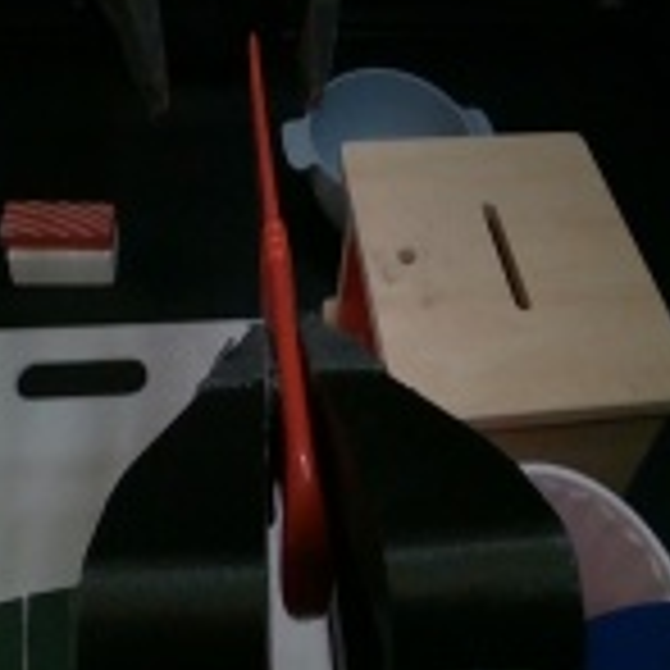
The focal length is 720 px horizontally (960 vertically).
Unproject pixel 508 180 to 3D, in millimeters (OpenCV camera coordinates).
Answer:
(95, -65, 404)

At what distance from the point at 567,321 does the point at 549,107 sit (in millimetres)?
340

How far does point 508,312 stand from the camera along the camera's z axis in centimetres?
35.6

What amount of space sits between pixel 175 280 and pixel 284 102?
0.181m

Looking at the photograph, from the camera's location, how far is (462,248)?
0.375 meters

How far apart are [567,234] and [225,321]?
0.707 feet

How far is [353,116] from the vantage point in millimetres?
557

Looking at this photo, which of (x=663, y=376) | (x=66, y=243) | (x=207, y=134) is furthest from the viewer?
(x=207, y=134)

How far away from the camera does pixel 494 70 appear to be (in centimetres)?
67.2

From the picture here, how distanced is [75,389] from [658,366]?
0.320 metres

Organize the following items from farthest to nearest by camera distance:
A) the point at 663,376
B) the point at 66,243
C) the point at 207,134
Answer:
1. the point at 207,134
2. the point at 66,243
3. the point at 663,376

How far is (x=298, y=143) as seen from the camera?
1.742ft

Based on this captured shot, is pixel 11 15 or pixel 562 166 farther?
pixel 11 15

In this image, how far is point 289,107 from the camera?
60.2 cm

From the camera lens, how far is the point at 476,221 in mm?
386

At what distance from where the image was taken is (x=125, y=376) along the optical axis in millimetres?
439

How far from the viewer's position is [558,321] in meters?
0.357

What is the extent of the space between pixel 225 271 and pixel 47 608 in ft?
0.727

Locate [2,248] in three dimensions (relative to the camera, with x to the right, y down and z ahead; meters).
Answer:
(-0.234, -0.045, 0.478)

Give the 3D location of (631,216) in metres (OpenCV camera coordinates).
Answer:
(0.235, -0.072, 0.592)

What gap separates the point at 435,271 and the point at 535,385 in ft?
0.210

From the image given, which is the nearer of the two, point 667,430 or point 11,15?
point 667,430
